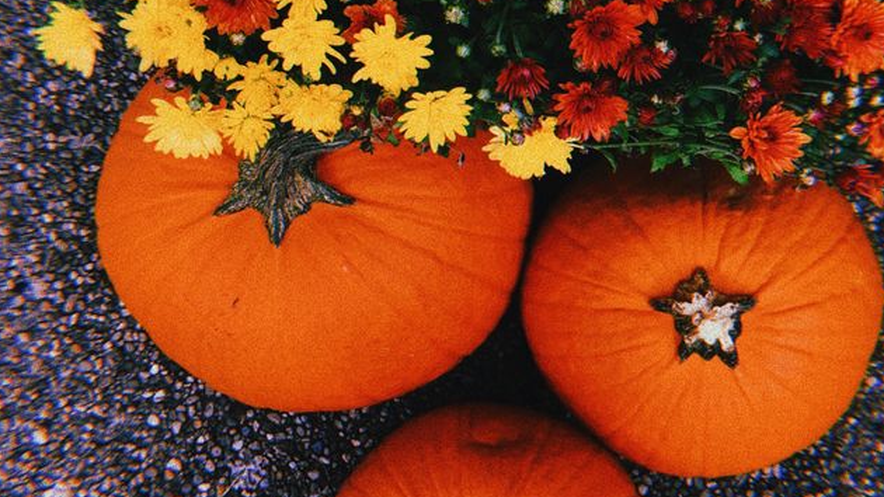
far object the orange flower @ (772,141) vs the pumpkin with star-shaped stem @ (702,315)	The pumpkin with star-shaped stem.
the orange flower @ (772,141) real width	31mm.
the pumpkin with star-shaped stem @ (702,315) width (real)	179mm.
